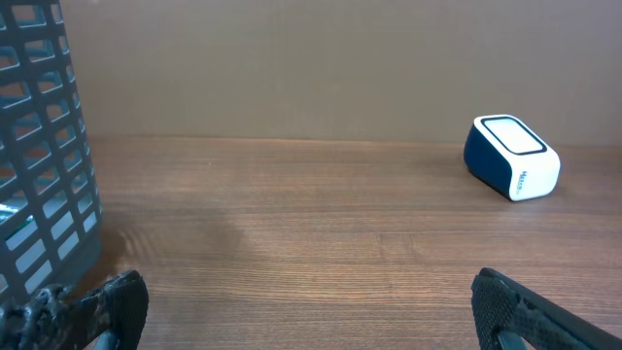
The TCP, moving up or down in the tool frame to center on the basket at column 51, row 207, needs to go 0.061 m down.
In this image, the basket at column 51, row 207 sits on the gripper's left.
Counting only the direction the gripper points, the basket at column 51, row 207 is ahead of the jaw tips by 0.142 m.
